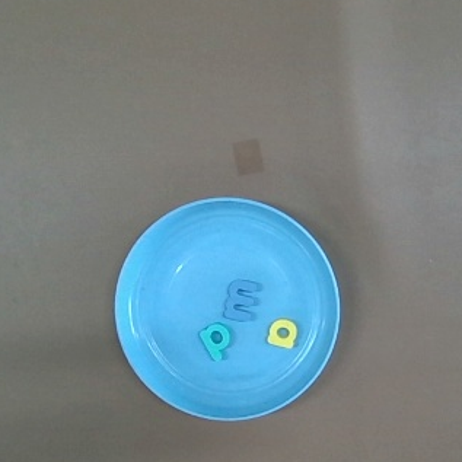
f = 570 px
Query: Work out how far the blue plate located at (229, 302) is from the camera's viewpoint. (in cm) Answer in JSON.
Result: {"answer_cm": 51.4}
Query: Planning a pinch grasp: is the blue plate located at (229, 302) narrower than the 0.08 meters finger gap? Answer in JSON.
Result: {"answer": false}
